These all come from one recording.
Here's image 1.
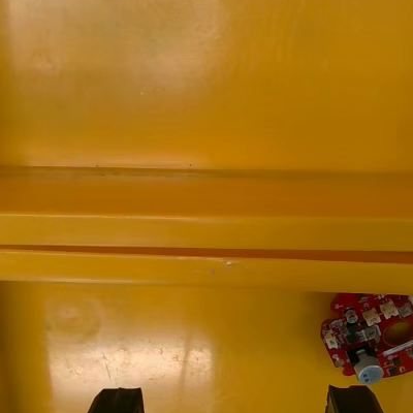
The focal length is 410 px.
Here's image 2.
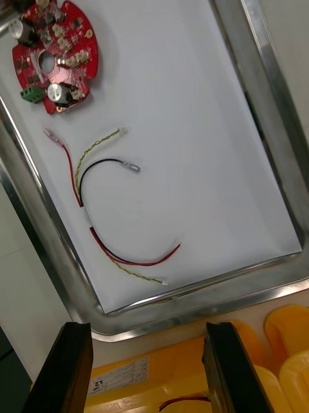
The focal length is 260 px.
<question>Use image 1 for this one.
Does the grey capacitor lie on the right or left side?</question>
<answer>right</answer>
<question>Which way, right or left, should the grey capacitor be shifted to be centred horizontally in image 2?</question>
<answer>right</answer>
